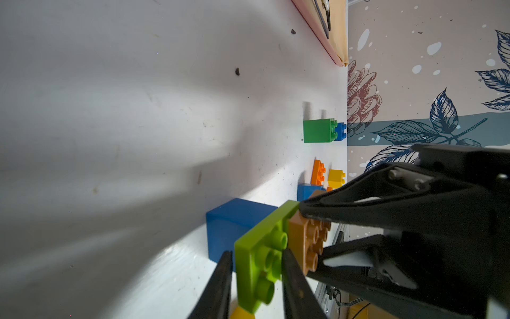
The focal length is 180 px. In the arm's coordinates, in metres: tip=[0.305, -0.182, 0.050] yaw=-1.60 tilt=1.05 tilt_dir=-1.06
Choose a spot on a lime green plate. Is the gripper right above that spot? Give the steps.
Lime green plate: pixel (262, 249)
Spot straight below the gripper: (254, 257)
Gap right in the image ≈ -0.005 m (measured parallel to the ground, though from here the point appears right of the landing spot)
Gap up in the image ≈ 0.008 m
Image right, in the arm's axes = (cos(yaw), sin(yaw)) = (cos(-1.60), sin(-1.60)) = (-0.029, -1.000)
Image up, in the arm's axes = (-sin(yaw), cos(yaw)) = (1.000, -0.029)
Move = gap right × image right + gap up × image up = -0.005 × (-0.029, -1.000) + 0.008 × (1.000, -0.029) = (0.008, 0.005) m
New position = tip + move = (0.305, -0.182) + (0.008, 0.005) = (0.313, -0.177) m
Distance to move = √(0.008² + 0.005²) = 0.009 m
Lined up (within 0.02 m)? 0.009 < 0.02, so yes
